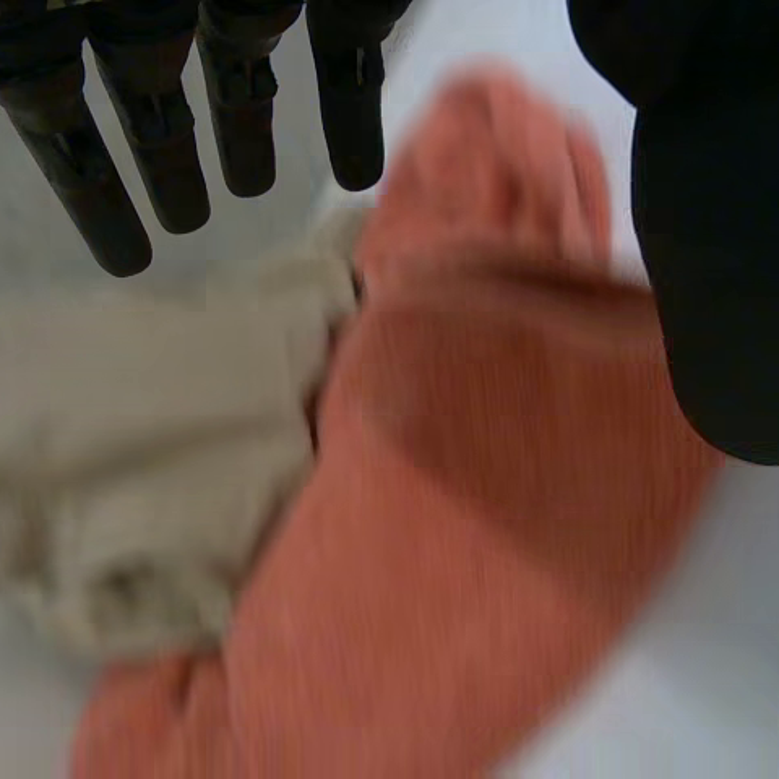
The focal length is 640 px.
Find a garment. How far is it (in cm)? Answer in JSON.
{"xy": [119, 437], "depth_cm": 29.3}
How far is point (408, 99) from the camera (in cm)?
49.1
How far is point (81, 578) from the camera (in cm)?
29.0
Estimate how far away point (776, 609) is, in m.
0.141
